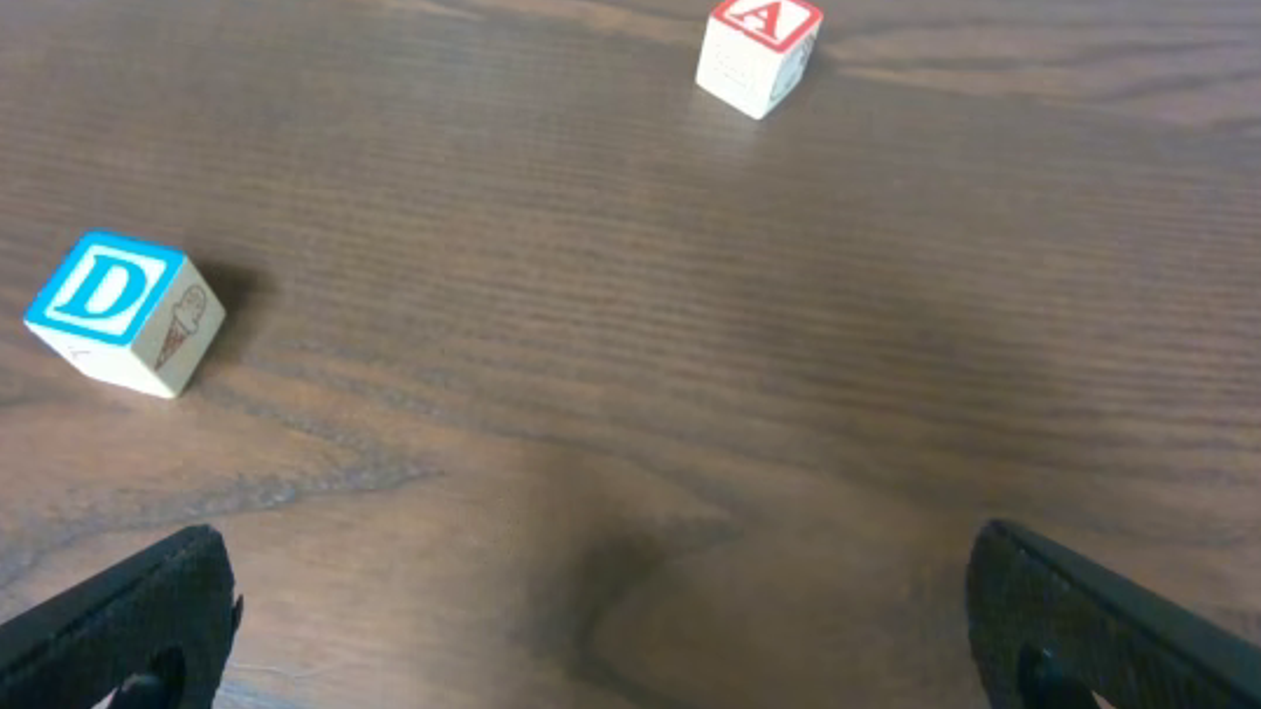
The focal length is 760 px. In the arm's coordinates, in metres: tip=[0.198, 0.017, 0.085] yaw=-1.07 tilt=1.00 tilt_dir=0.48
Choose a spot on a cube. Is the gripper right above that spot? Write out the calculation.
Cube: at (122, 312)
Spot straight below the gripper: (572, 685)
Error right in the image ≈ -0.114 m
Error up in the image ≈ 0.079 m
Image right, in the arm's axes = (cos(yaw), sin(yaw)) = (cos(-1.07), sin(-1.07)) = (0.480, -0.877)
Image up, in the arm's axes = (-sin(yaw), cos(yaw)) = (0.877, 0.480)
Move = error right × image right + error up × image up = -0.114 × (0.480, -0.877) + 0.079 × (0.877, 0.480) = (0.015, 0.138) m
New position = tip + move = (0.198, 0.017) + (0.015, 0.138) = (0.213, 0.155) m
Distance to move = √(0.015² + 0.138²) = 0.139 m
Lined up (within 0.02 m)? 0.139 ≥ 0.02, so no
